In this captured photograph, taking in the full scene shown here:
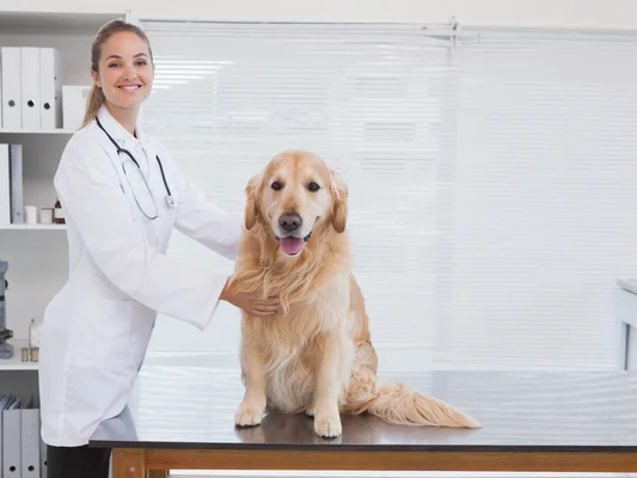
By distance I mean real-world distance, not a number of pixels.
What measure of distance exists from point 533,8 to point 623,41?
0.48m

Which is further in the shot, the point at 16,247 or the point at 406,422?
the point at 16,247

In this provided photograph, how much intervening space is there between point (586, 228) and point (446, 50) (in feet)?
3.58

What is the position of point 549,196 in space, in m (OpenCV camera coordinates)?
(1.11, -0.20, 3.71)

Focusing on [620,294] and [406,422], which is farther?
[620,294]

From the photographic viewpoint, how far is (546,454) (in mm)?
1534

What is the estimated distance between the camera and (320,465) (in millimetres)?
1532

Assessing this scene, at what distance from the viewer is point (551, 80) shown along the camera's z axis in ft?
12.0

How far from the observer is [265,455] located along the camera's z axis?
1.52m

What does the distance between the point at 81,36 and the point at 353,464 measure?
2.52m

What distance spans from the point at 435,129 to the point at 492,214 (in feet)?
1.60

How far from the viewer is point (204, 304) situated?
5.61 feet

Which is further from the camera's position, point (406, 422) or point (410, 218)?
point (410, 218)

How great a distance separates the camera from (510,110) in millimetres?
3677

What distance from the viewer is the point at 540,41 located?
3.64 meters

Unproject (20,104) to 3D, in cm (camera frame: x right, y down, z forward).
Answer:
(-117, -53, 303)

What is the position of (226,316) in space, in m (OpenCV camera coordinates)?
(-0.44, 0.37, 3.69)

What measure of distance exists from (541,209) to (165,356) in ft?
6.30

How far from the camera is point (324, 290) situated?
1.61 metres

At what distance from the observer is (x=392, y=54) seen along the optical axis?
361 centimetres

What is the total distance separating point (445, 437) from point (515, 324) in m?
2.28
